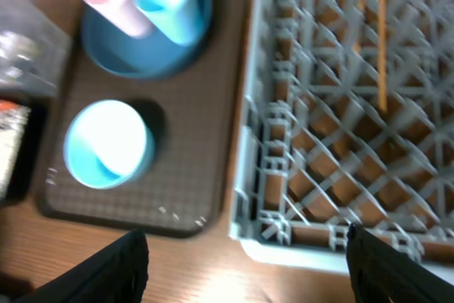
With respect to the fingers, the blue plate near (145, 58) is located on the left.
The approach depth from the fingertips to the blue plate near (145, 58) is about 38 cm.
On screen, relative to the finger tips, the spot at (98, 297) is lower.
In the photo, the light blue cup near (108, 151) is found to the left of the gripper.
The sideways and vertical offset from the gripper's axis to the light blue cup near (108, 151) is 20 cm left and 10 cm down.
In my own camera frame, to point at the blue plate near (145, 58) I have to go up.
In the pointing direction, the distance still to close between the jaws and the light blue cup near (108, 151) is 30 cm.
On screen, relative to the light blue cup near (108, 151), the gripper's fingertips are lower.
